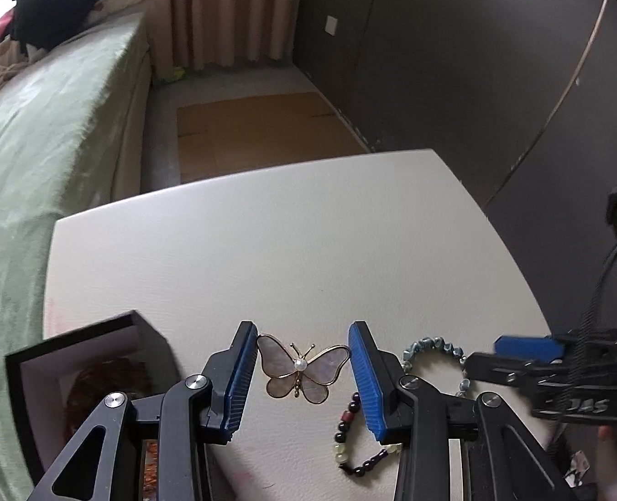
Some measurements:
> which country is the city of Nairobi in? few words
It's in Kenya
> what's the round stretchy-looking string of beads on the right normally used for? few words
Worn on the wrist as jewelry
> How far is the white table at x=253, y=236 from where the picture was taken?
21.7 cm
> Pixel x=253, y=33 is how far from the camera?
113.4 cm
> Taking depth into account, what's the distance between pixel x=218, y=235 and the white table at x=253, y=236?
2.8 cm
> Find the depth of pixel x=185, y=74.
120.3 cm
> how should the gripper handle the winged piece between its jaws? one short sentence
Grip it lightly by its edges so the thin wings don't bend or crack.
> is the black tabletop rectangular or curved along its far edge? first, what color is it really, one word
White
